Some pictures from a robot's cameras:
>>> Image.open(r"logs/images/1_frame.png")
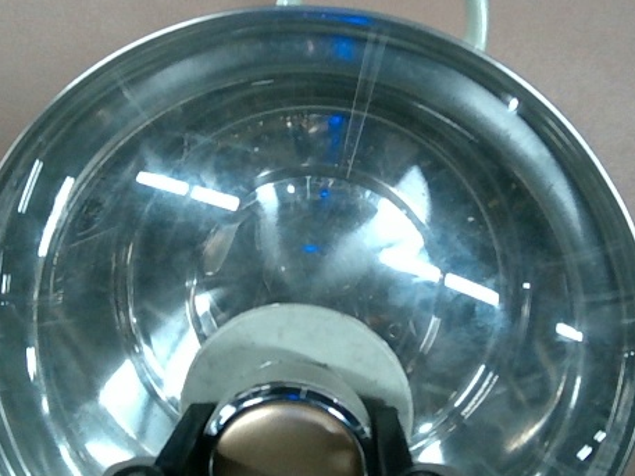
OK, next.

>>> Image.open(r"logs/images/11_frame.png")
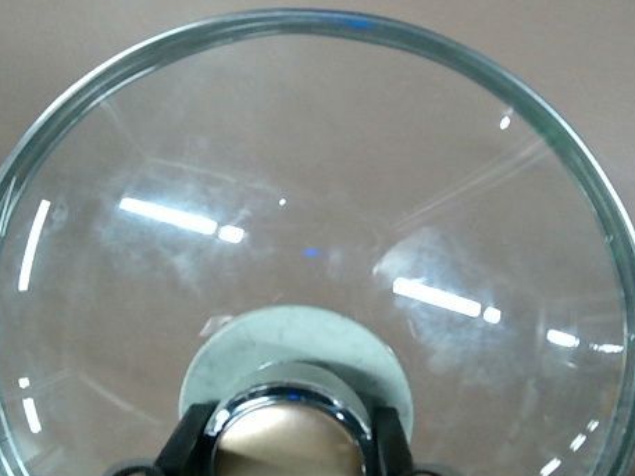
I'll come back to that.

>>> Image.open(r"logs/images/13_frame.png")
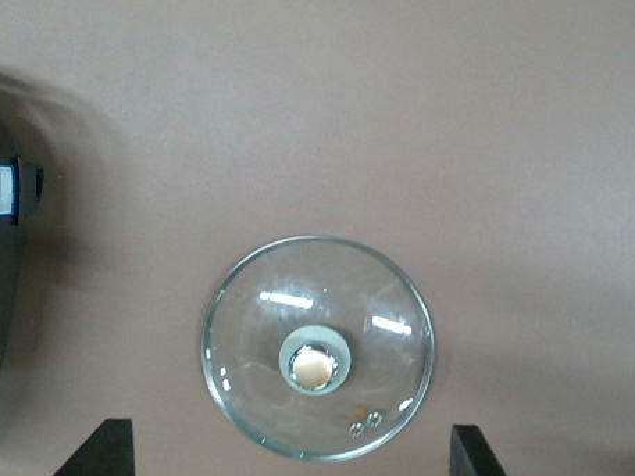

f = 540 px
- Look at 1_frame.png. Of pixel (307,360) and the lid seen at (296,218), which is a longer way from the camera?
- the lid seen at (296,218)
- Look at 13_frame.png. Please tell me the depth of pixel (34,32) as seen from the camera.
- 557 mm
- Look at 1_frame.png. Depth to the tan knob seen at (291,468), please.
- 130 mm
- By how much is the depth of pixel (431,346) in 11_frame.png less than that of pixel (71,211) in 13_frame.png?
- 265 mm
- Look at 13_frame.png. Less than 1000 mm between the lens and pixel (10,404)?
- yes
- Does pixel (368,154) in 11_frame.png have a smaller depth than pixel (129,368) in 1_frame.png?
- no
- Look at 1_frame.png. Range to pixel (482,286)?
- 217 mm
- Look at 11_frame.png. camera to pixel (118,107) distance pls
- 233 mm
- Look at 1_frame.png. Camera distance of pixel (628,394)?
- 196 mm
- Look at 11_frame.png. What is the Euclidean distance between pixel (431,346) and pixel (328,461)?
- 189 mm
